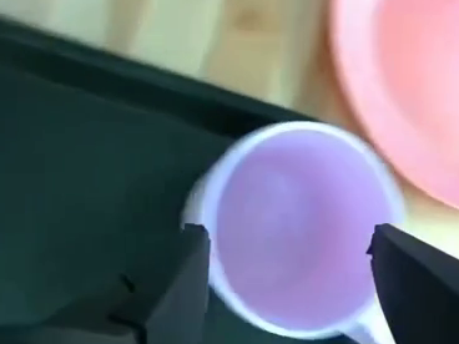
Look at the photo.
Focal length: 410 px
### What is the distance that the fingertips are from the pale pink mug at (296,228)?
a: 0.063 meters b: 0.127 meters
b

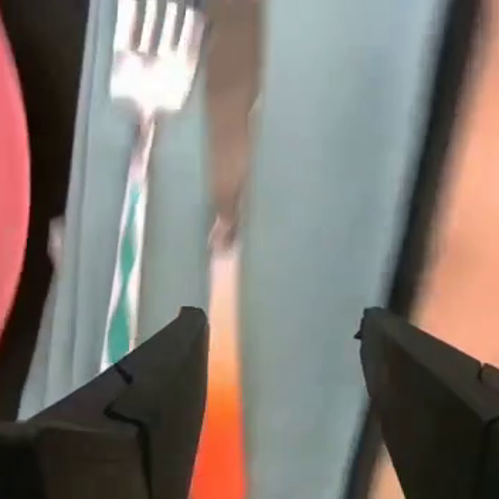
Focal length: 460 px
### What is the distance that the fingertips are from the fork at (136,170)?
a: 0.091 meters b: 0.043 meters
a

